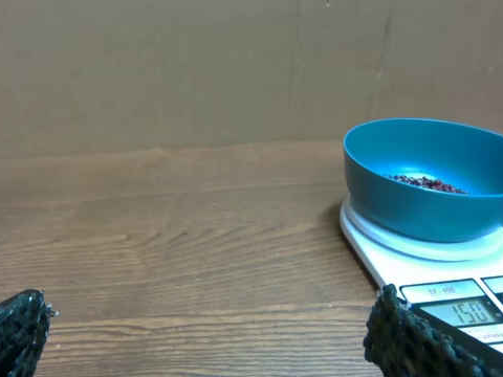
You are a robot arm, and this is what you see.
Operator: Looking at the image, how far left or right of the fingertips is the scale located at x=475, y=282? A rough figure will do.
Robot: Probably 22 cm to the right.
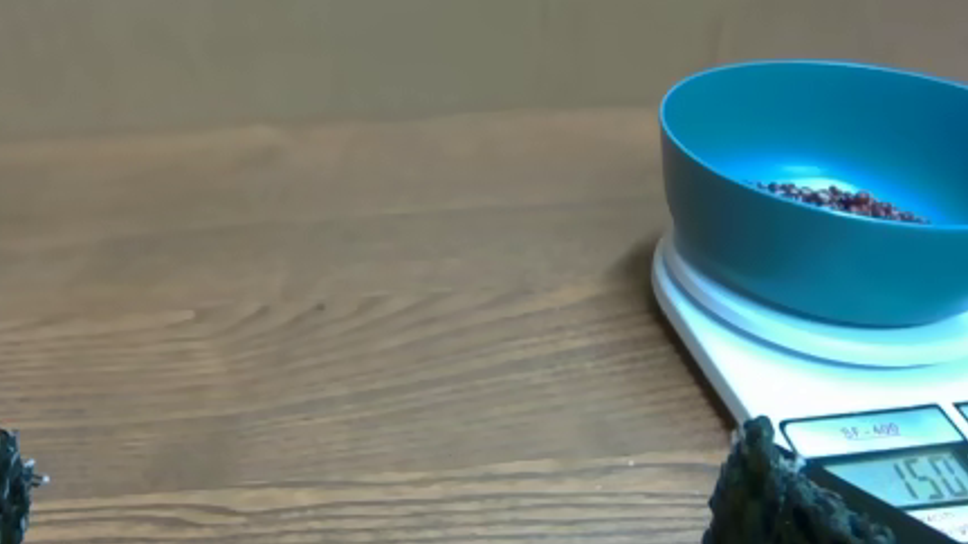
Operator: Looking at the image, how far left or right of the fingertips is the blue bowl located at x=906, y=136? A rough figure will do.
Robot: Probably 27 cm to the right.
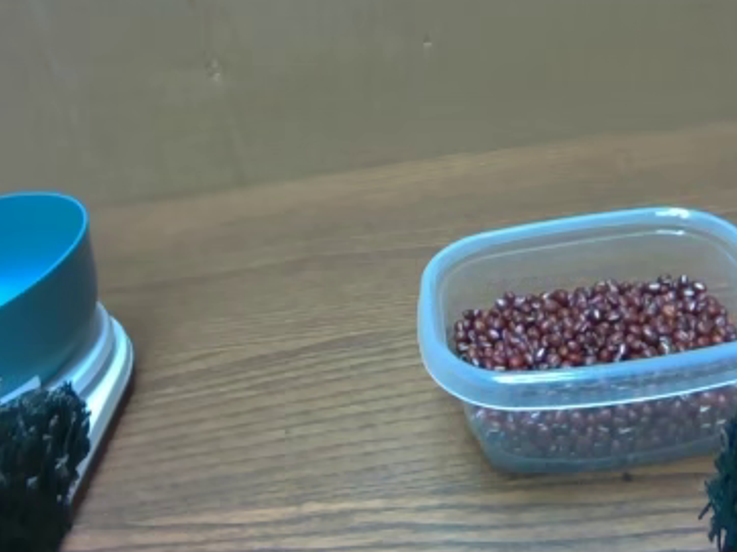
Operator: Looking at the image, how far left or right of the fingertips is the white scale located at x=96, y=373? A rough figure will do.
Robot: Probably 18 cm to the left.
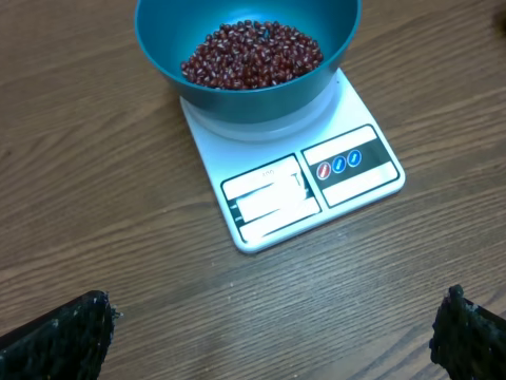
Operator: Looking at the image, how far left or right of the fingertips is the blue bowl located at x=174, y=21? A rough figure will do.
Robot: Probably 9 cm to the left.
